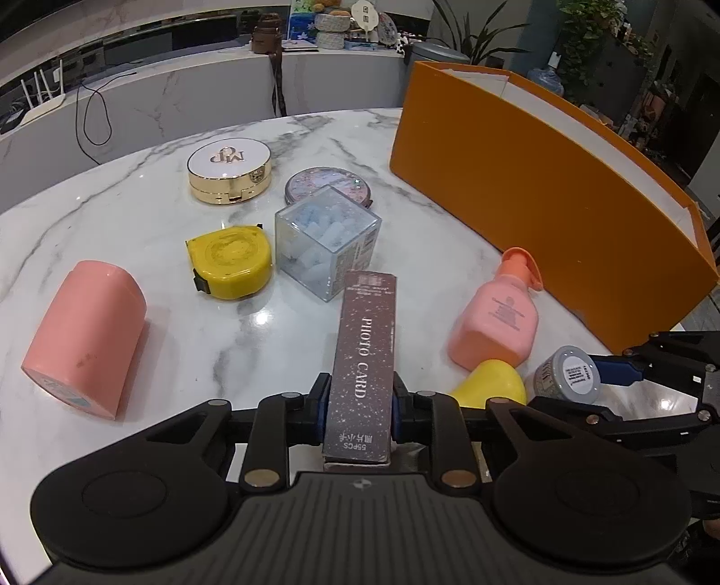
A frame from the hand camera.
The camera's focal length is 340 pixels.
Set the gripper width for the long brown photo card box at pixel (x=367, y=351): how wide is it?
Best guess: 2.2 centimeters.
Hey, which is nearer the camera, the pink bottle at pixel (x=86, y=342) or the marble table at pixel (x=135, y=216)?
Should be the pink bottle.
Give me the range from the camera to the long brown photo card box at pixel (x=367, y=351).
I'd say 12.7 centimeters.
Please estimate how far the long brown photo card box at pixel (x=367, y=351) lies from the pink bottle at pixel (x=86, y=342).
It comes to 13.0 centimeters.
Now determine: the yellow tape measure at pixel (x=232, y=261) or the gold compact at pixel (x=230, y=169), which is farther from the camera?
The gold compact is deeper.
